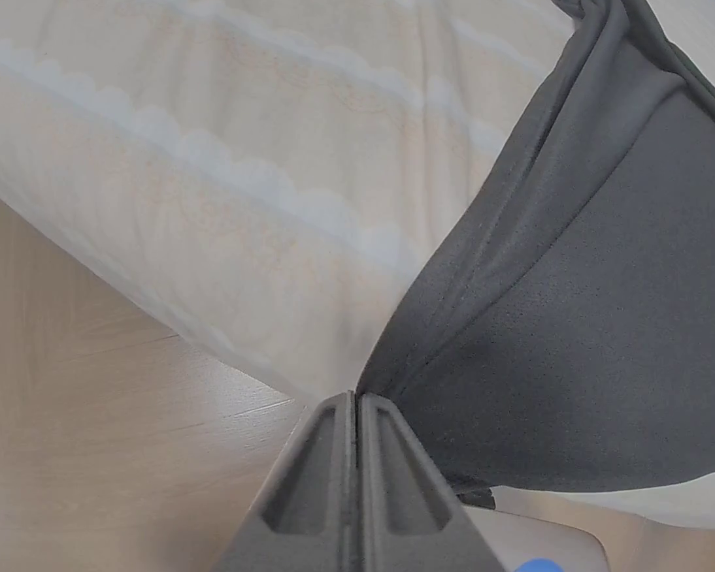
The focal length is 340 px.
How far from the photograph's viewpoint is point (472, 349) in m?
0.121

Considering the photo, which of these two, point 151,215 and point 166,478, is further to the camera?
point 166,478

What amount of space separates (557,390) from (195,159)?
167mm

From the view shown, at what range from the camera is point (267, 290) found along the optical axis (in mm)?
122

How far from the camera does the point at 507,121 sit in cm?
14.6

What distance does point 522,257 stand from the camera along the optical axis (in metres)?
0.122

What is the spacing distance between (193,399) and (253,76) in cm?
48.6

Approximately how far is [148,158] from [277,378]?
10.6 centimetres

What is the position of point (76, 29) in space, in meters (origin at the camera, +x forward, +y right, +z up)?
(0.117, -0.156, 0.133)

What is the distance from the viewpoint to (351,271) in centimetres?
12.3

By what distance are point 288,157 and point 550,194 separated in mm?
108

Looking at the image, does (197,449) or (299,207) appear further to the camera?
(197,449)

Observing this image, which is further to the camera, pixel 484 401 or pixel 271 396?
pixel 271 396

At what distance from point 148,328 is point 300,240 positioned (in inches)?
18.85

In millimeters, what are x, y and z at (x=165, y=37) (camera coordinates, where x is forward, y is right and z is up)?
(124, -96, 119)

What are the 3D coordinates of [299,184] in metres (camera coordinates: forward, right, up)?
(0.123, -0.022, 0.038)

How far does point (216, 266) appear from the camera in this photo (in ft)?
0.395

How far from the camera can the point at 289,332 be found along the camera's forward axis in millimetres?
124

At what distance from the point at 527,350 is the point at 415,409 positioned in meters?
0.047

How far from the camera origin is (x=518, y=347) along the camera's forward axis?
120 millimetres

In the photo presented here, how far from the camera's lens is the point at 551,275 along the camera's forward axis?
125 millimetres
